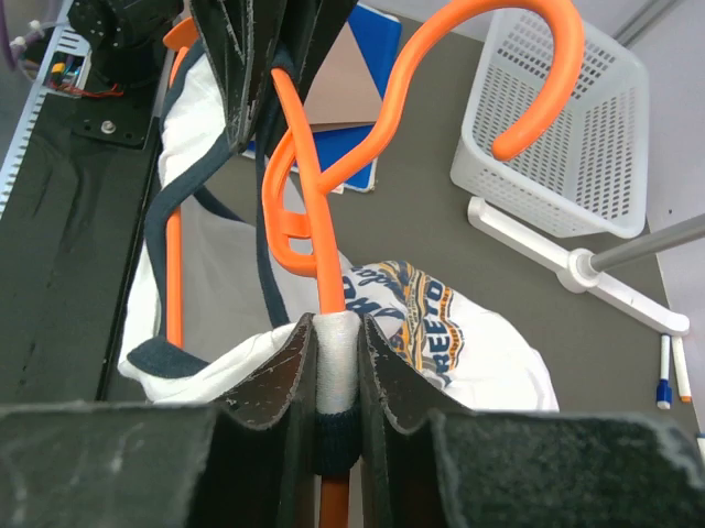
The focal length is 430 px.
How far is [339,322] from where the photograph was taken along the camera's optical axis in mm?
122

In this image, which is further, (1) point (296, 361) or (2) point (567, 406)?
(2) point (567, 406)

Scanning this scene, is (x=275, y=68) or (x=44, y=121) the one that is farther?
(x=44, y=121)

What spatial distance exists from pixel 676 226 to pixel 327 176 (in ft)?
1.57

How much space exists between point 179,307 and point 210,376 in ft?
0.18

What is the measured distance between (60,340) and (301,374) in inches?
15.37

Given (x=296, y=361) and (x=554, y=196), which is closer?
(x=296, y=361)

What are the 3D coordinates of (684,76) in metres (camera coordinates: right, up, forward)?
(0.528, 0.304, 0.678)

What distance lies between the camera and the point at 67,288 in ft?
1.32

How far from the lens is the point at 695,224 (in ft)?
1.44

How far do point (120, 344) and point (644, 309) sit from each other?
0.66 m

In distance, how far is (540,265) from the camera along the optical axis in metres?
0.59

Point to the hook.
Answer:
(567, 50)

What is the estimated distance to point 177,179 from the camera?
20.9cm

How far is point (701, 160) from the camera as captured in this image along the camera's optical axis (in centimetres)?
63.5

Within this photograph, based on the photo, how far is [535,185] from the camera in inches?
19.53

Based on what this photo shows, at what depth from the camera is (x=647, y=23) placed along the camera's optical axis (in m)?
0.73

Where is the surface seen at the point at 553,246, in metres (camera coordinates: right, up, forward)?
(0.275, 0.028, 0.587)
